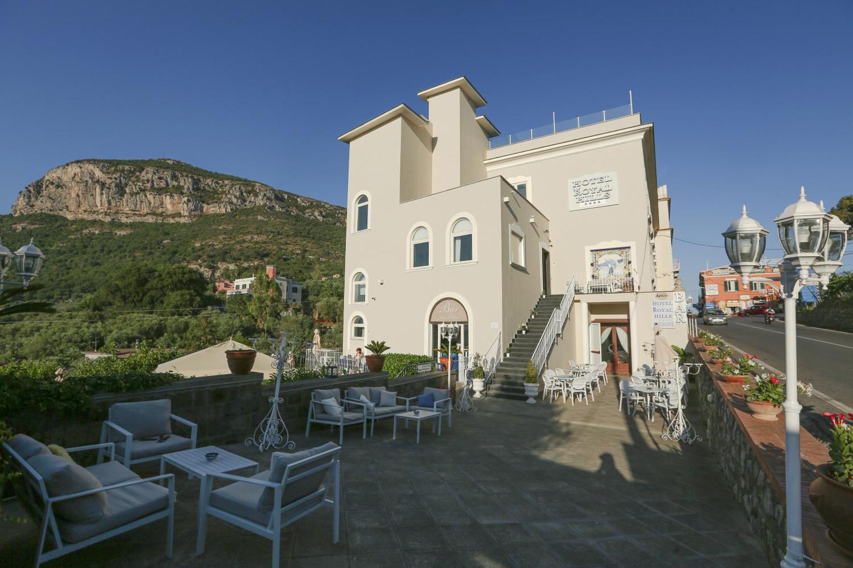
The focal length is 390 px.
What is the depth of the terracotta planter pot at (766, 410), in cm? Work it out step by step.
Opposite edges: (747, 406), (782, 408)
Actual span ≈ 34.3 cm
Span in pixels = √((782 - 747)² + (408 - 406)²) = 35 px
Distance = focal length × actual span / span in pixels = 390 × 34.3 / 35 = 382.2 cm
